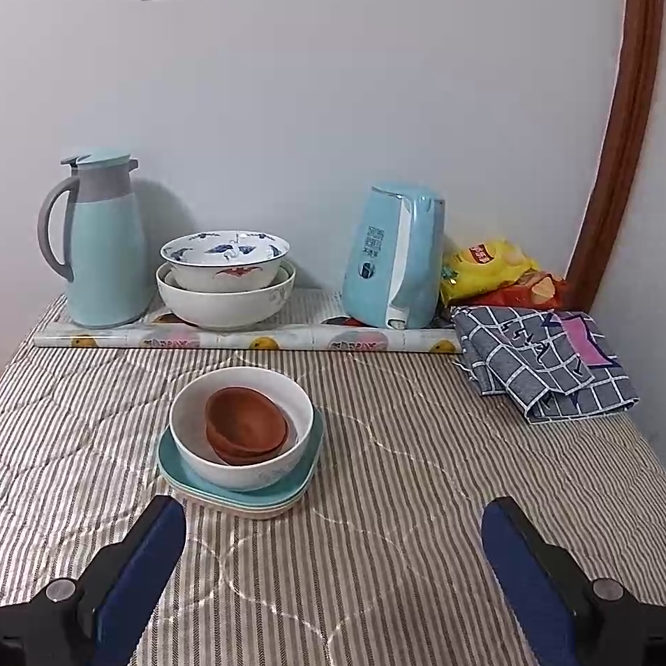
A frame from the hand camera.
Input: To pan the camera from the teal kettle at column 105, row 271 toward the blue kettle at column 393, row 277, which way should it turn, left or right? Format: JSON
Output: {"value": "right"}
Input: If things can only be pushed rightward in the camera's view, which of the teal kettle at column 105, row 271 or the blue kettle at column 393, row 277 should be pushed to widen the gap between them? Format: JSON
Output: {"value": "the blue kettle"}
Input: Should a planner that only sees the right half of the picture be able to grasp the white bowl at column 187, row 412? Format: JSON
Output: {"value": "no"}
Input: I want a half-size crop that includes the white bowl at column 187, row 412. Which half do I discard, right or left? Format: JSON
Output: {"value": "right"}
